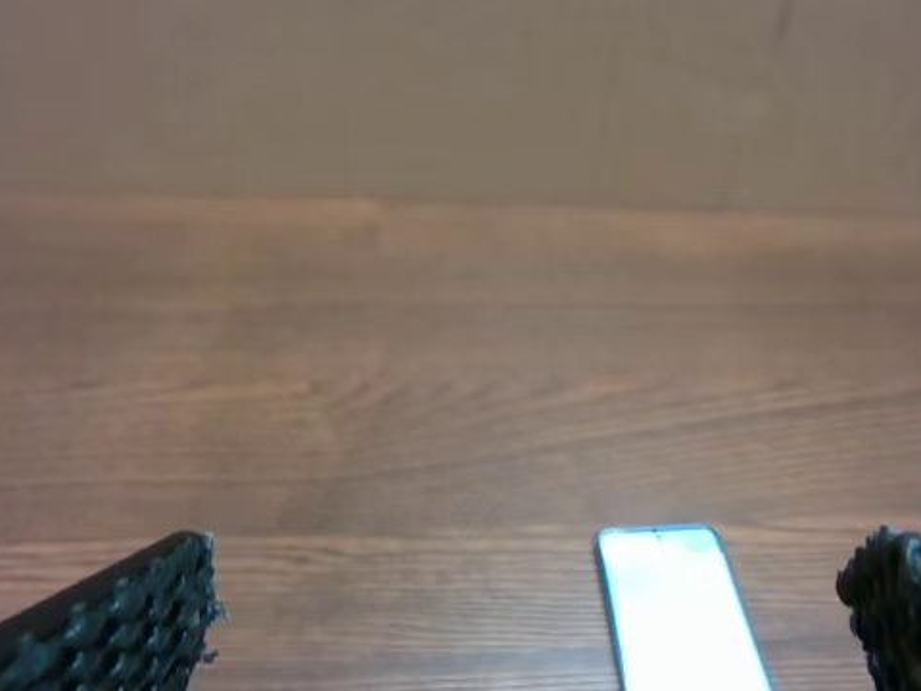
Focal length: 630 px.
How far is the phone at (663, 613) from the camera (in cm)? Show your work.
True span ≈ 7.6 cm
Endpoints: (610, 623), (740, 599)
Span in the image = √((740 - 610)² + (623 - 599)²) = 132 px
Distance from the camera = focal length × true span / span in the image = 630 × 7.6 / 132 = 36.3 cm
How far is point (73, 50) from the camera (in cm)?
51.5
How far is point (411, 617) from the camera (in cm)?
33.5
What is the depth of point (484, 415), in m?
0.44
